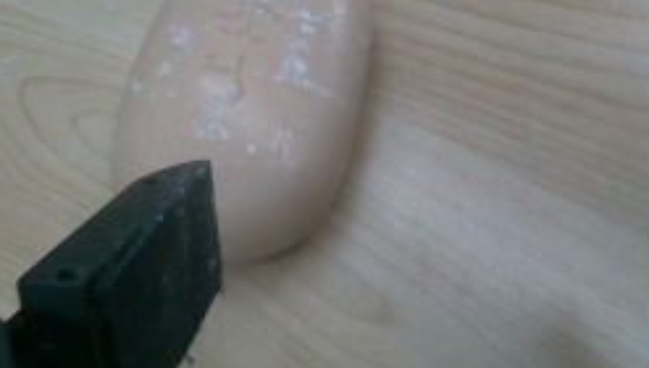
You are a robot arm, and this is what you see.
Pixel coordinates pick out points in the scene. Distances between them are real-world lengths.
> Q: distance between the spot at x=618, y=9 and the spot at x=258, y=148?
approx. 0.115 metres
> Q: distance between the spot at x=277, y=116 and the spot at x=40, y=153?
approx. 0.076 metres
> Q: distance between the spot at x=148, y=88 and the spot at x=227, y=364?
approx. 0.066 metres
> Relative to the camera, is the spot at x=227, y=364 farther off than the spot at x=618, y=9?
no
